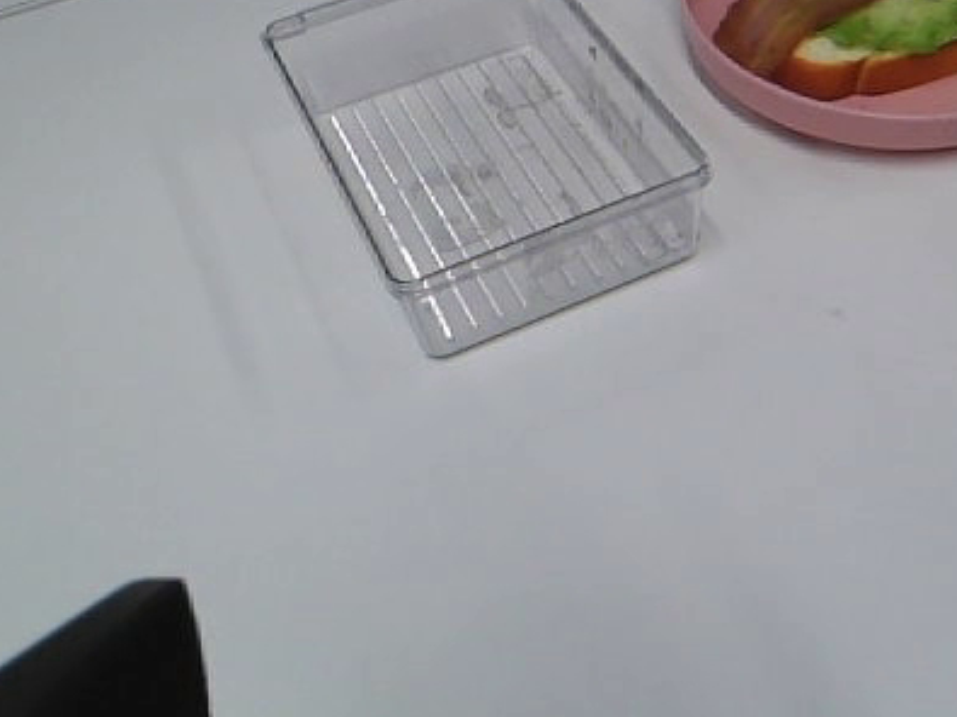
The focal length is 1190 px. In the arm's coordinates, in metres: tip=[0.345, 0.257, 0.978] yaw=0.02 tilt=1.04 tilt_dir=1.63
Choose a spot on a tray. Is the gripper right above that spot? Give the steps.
Tray: pixel (514, 173)
Spot straight below the gripper: below the image
Error right in the image ≈ -0.064 m
Error up in the image ≈ 0.343 m
Image right, in the arm's axes = (cos(yaw), sin(yaw)) = (cos(0.02), sin(0.02)) = (1.000, 0.020)
Image up, in the arm's axes = (-sin(yaw), cos(yaw)) = (-0.020, 1.000)
Move = error right · image right + error up · image up = -0.064 · (1.000, 0.020) + 0.343 · (-0.020, 1.000) = (-0.071, 0.342) m
Target = tip + move = (0.345, 0.257) + (-0.071, 0.342) = (0.274, 0.599) m
Distance to move = √((-0.071)² + 0.342²) = 0.349 m
Lined up (within 0.02 m)? 0.349 ≥ 0.02, so no
